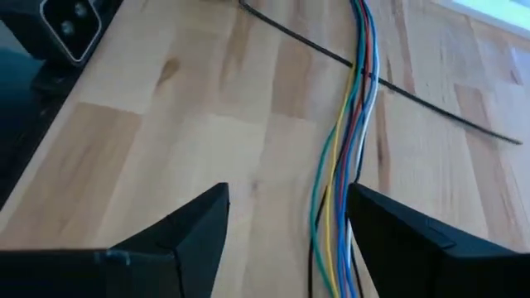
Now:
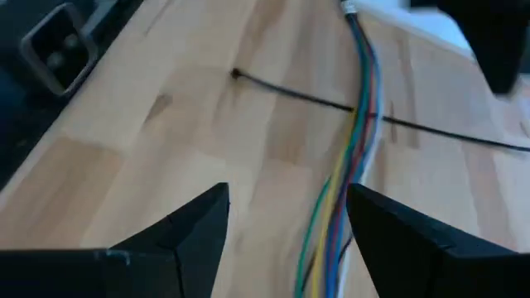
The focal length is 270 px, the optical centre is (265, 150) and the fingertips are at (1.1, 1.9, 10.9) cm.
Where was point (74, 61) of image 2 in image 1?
[85, 30]
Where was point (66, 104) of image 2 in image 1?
[81, 72]
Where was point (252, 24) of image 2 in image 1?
out of view
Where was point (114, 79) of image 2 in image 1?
[123, 47]
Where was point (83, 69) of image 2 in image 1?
[93, 37]
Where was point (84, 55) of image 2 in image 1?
[94, 22]
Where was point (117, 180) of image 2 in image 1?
[137, 140]
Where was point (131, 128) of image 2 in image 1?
[143, 93]
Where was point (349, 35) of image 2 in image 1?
out of view
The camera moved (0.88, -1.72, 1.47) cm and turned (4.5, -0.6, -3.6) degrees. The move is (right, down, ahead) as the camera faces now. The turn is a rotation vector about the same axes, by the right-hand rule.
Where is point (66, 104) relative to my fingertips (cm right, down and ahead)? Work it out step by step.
In image 1: (81, 72)
Lens distortion: small
Corrected for the turn = (81, 72) rotated by (-4.5, 0.6, 3.6) degrees = (93, 84)
Disparity in x = 93 - 66 = 27 px
Pixels from centre = 93 - 265 = -172 px
Depth = (focal length · move right - pixels from centre · move ahead) / disparity = (270 · 0.88 - (-172) · 1.47) / 27 = (237.6 - (-252.84)) / 27 = 490.44 / 27 = 18.2 cm
Right of the camera ≈ -13.6 cm
Down from the camera ≈ -3.1 cm
From the fingertips = (right, down, depth) - fingertips = (-13.6, -3.1, 18.2) - (1.1, 1.9, 10.9) = (-14.7, -5.0, 7.3) cm
Is that point where the fingertips would close? no
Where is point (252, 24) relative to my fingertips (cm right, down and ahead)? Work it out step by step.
In image 1: out of view, so can't triangulate
Depth ≈ 26.8 cm
Right of the camera = (x - centre x) · depth / focal length = (252 - 265) · 26.8 / 270 = -1.3 cm
Down from the camera = (y - centre y) · depth / focal length = (24 - 150) · 26.8 / 270 = -12.5 cm
From the fingertips = (right, down, depth) - fingertips = (-1.3, -12.5, 26.8) - (1.1, 1.9, 10.9) = (-2.4, -14.4, 15.9) cm
Is that point where the fingertips would close? no
